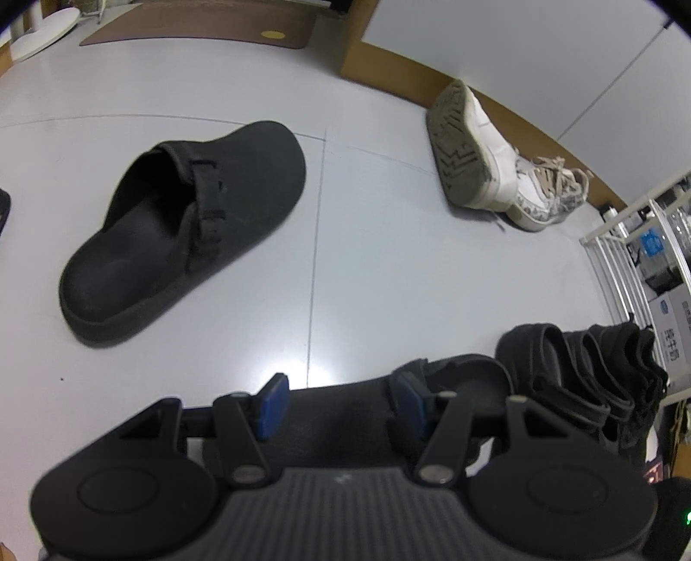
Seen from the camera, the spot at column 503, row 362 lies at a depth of 341mm.
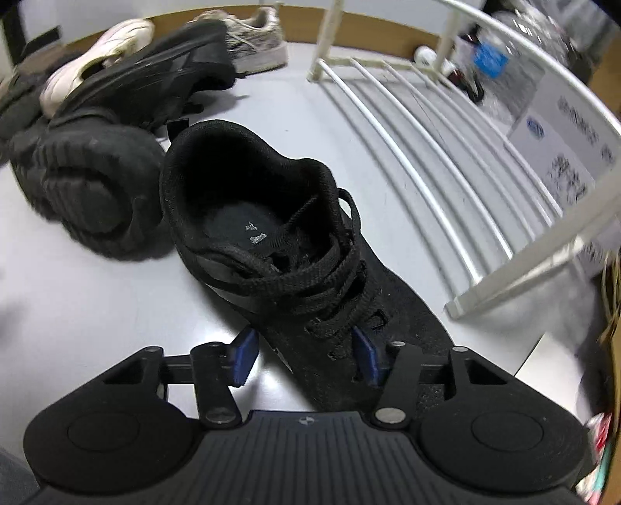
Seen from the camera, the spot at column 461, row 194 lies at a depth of 330mm.
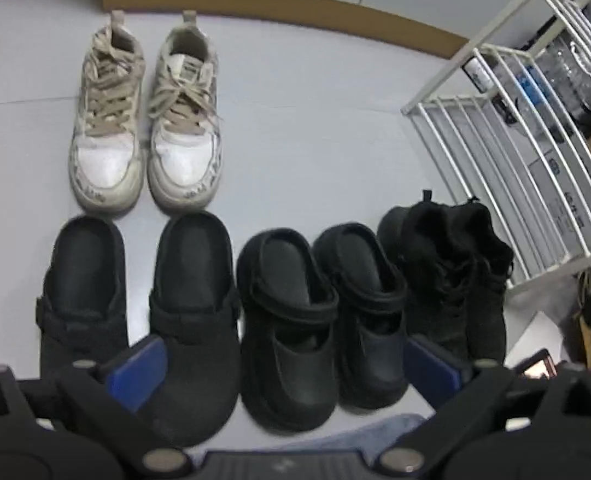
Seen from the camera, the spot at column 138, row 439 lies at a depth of 65mm.
